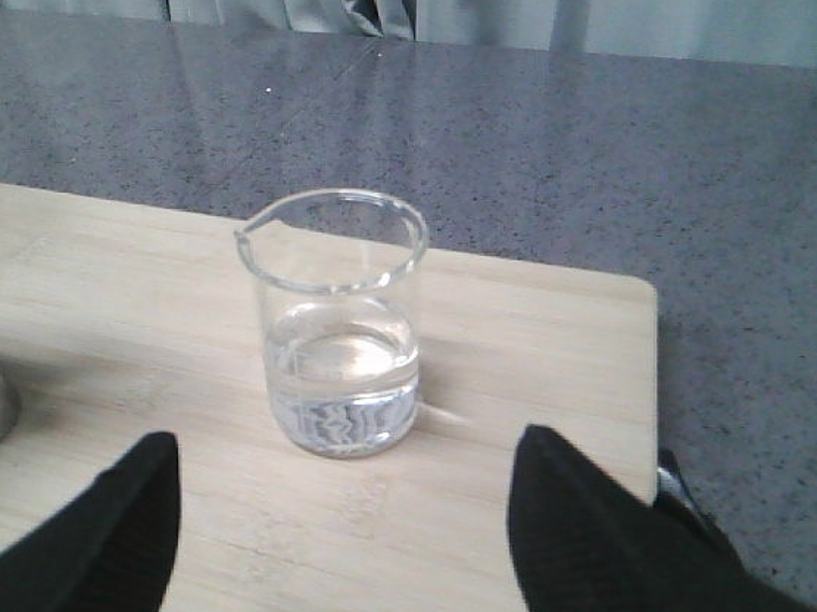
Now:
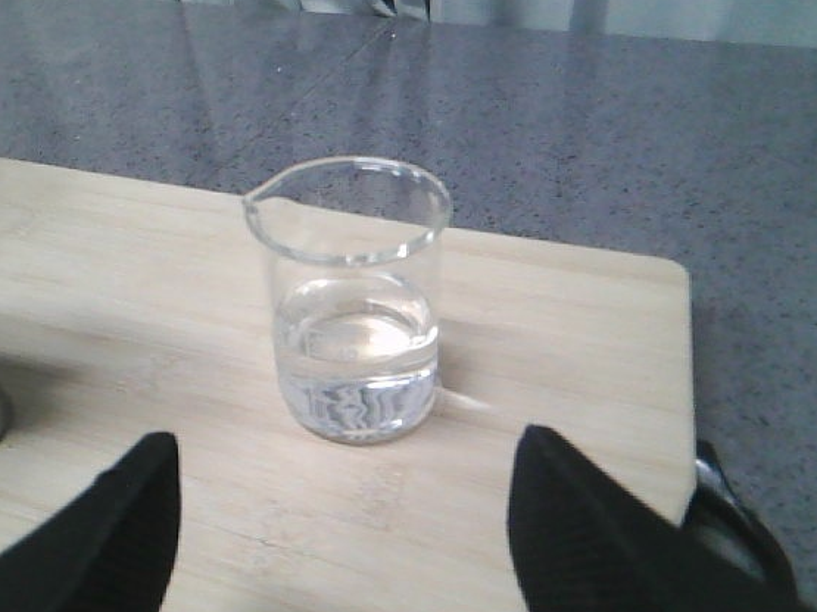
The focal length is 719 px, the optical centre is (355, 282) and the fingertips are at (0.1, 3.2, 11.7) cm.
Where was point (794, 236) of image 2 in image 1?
[759, 252]
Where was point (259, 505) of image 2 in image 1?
[252, 517]
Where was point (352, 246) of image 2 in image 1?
[338, 269]
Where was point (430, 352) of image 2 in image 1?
[411, 370]
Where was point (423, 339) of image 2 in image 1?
[405, 358]
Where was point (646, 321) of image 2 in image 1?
[616, 337]
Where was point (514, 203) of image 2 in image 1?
[494, 222]
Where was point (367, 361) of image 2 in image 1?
[352, 380]
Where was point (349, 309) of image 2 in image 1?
[335, 330]
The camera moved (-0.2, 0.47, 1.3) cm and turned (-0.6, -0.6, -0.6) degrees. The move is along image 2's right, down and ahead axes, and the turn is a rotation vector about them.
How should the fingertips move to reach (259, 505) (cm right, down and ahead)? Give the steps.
Same point in image 1: (252, 517)
Lens distortion: small
Corrected for the turn = (252, 517) rotated by (0.6, 0.6, 0.6) degrees = (258, 507)
Shift in y = 507 - 505 = 2 px, too small to triangulate
Depth ≈ 17.2 cm
Right of the camera = (x - centre x) * depth / focal length = (259 - 355) * 17.2 / 719 = -2.3 cm
Down from the camera = (y - centre y) * depth / focal length = (505 - 282) * 17.2 / 719 = 5.3 cm
From the fingertips = (right, down, depth) - fingertips = (-2.3, 5.3, 17.2) - (0.1, 3.2, 11.7) = (-2.4, 2.1, 5.5) cm
Between the fingers? no
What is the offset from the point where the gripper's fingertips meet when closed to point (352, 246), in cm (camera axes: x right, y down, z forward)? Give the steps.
Same point in image 1: (338, 269)
Lens distortion: small, but the parallax is too slight for a reliable depth
Depth ≈ 19.6 cm
Right of the camera = (x - centre x) * depth / focal length = (352 - 355) * 19.6 / 719 = -0.1 cm
Down from the camera = (y - centre y) * depth / focal length = (246 - 282) * 19.6 / 719 = -1.0 cm
From the fingertips = (right, down, depth) - fingertips = (-0.1, -1.0, 19.6) - (0.1, 3.2, 11.7) = (-0.2, -4.2, 7.9) cm
Between the fingers? no
